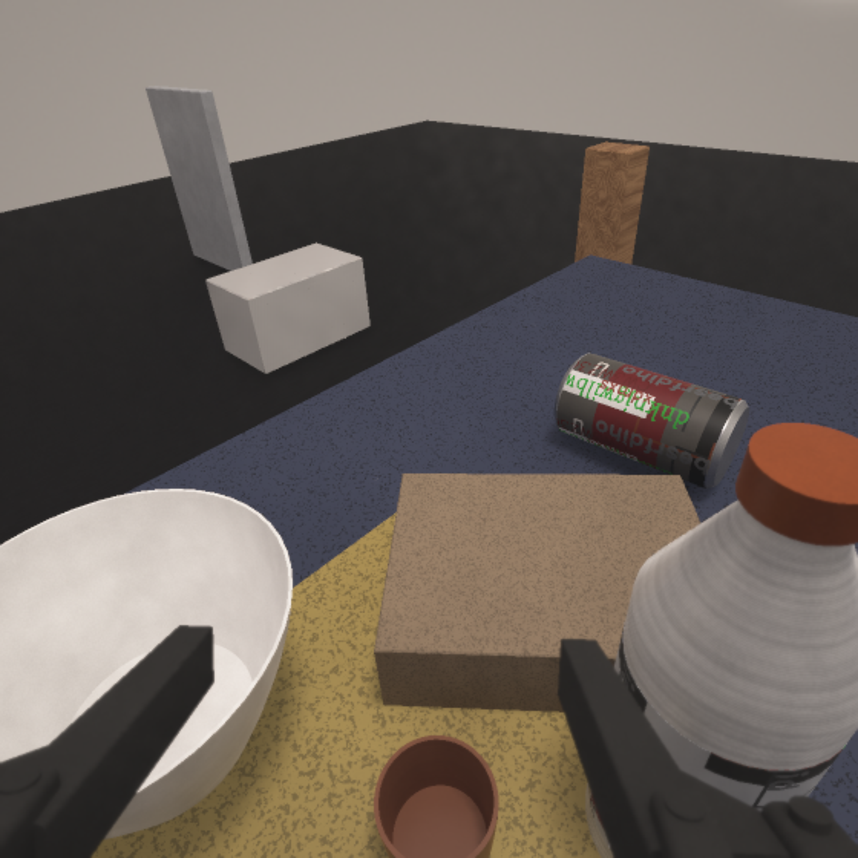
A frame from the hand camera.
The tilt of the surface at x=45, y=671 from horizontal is 66 degrees.
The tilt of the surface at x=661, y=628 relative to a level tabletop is 63 degrees.
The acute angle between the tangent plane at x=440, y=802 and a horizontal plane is 0 degrees.
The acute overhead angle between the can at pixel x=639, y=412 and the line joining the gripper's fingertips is 39 degrees.
